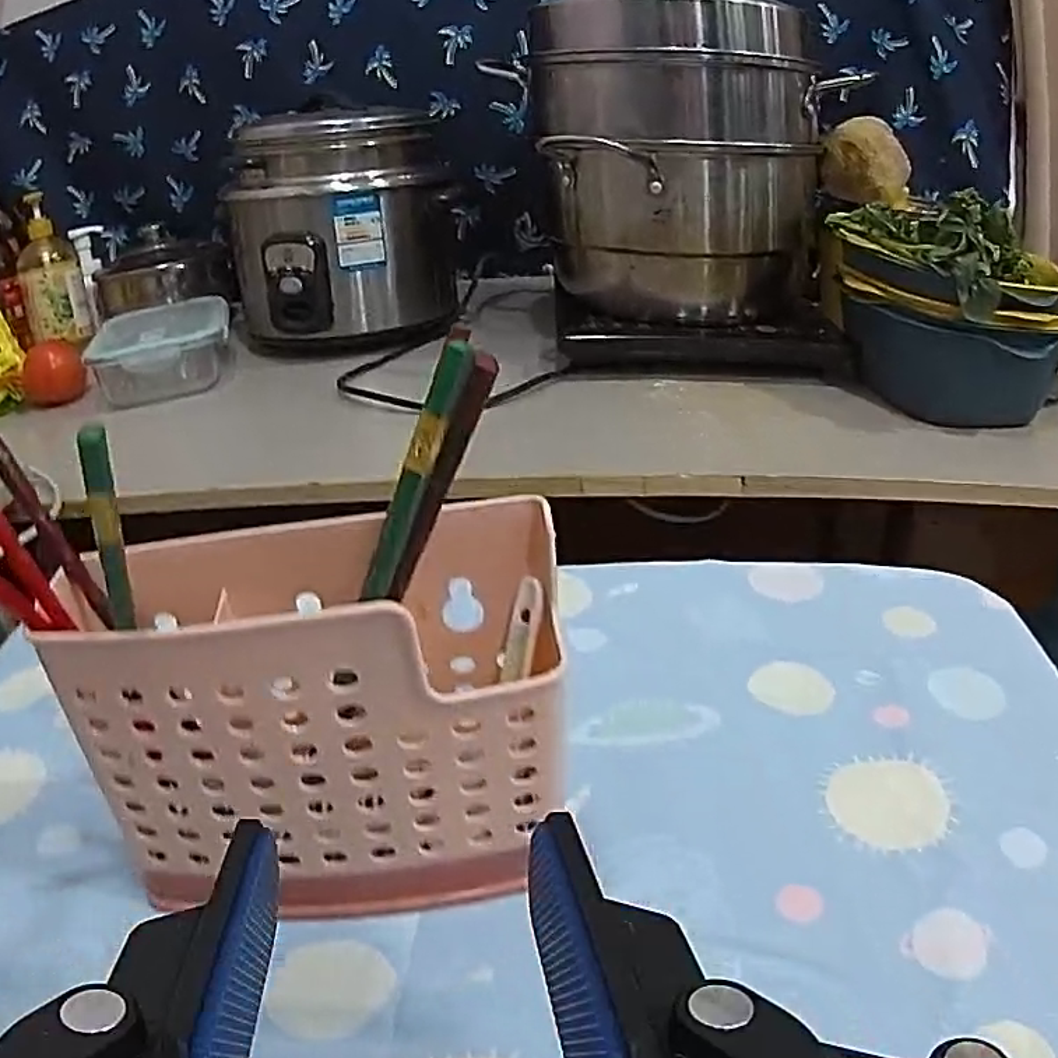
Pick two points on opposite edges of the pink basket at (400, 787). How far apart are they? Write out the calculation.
Actual span ≈ 17.7 cm
Opposite edges: (82, 745), (562, 691)
Span in the image = √((562 − 82)² + (745 − 691)²) = 483 px
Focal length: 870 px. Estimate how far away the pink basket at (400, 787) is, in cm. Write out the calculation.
Depth = focal length × actual span / span in the image = 870 × 17.7 / 483 = 31.9 cm
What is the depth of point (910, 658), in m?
0.429
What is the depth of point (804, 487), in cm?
57.1
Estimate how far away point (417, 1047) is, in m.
0.287
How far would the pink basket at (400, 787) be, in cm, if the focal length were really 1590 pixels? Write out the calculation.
Depth = focal length × actual span / span in the image = 1590 × 17.7 / 483 = 58.3 cm
